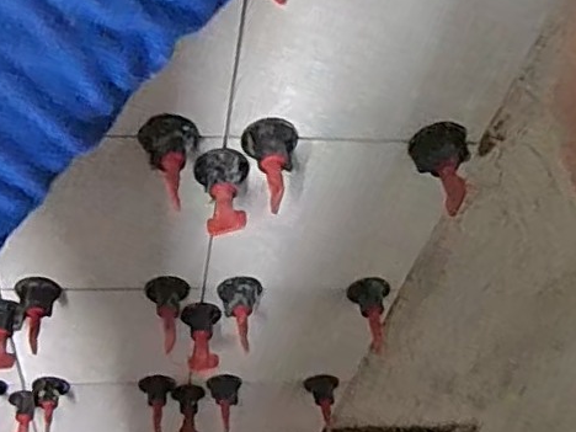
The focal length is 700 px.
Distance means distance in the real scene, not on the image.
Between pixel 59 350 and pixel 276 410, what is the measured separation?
0.768 ft

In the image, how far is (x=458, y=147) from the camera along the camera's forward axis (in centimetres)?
42.4

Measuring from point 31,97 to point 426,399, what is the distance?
672mm

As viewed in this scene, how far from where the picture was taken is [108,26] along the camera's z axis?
0.16 m

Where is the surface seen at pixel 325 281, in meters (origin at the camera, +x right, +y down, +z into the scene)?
(0.027, 0.049, 0.531)

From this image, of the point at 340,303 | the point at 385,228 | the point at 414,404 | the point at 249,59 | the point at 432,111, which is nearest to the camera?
the point at 249,59

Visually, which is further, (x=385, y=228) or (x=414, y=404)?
(x=414, y=404)

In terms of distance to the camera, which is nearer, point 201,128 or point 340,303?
point 201,128

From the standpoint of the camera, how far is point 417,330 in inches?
25.21

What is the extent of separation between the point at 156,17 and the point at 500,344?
589 mm

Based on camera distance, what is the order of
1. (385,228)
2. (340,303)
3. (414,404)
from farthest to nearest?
(414,404)
(340,303)
(385,228)

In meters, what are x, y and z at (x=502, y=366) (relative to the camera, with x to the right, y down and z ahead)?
(0.209, 0.149, 0.715)

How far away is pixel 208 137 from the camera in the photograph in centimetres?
39.9

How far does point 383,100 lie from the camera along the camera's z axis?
1.300 ft

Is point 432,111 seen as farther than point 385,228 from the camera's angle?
No

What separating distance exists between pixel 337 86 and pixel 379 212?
11.5 centimetres

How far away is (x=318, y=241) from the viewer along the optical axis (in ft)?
1.61

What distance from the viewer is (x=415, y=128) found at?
16.44 inches

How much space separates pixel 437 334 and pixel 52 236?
0.36m

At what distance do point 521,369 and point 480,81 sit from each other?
416 millimetres

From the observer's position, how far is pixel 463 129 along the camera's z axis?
423mm

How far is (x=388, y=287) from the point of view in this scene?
1.760ft

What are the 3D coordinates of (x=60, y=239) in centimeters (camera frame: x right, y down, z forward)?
(-15.1, 1.5, 45.0)
